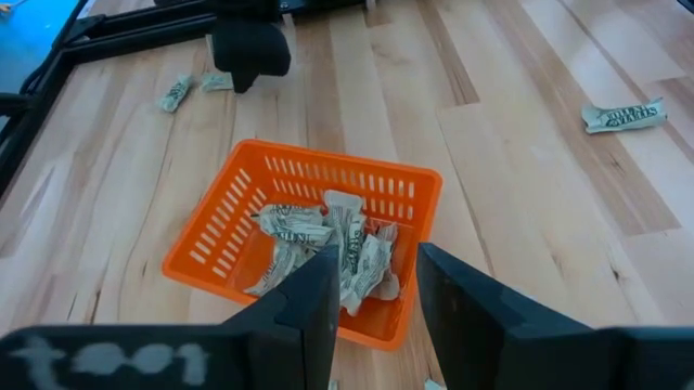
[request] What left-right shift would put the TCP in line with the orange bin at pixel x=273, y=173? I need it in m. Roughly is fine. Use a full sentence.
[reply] Lining my fingers up with the orange bin at pixel x=273, y=173 takes a sideways move of 0.07m left.
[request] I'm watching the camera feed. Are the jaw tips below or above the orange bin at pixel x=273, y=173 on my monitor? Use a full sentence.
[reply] In the picture, the jaw tips are below the orange bin at pixel x=273, y=173.
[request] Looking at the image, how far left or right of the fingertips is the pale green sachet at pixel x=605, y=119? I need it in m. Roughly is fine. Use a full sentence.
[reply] Relative to the jaws, the side-to-side position of the pale green sachet at pixel x=605, y=119 is 0.20m right.
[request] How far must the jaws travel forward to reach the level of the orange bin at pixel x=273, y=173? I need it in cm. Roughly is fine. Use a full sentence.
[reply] The gripper's remaining advance to be level with the orange bin at pixel x=273, y=173 is 17cm.
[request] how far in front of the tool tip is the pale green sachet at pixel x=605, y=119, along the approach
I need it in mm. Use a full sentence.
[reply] The axial distance from the jaws to the pale green sachet at pixel x=605, y=119 is 197mm.
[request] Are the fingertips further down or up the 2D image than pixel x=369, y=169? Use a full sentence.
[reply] The fingertips are further down in the 2D image.
